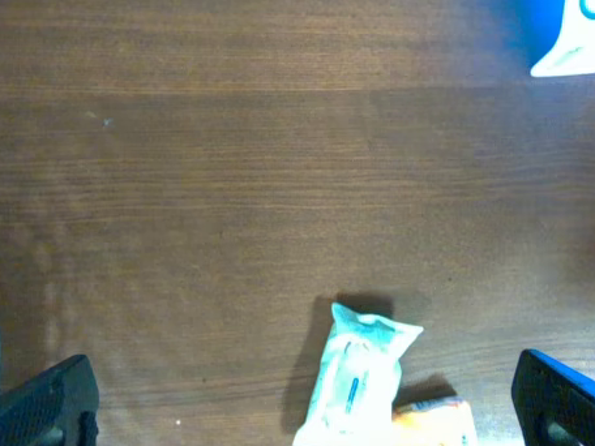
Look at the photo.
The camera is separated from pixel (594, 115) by 0.388 meters.
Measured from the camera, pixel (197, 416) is 0.368 meters away.
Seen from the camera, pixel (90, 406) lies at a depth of 0.095 meters.
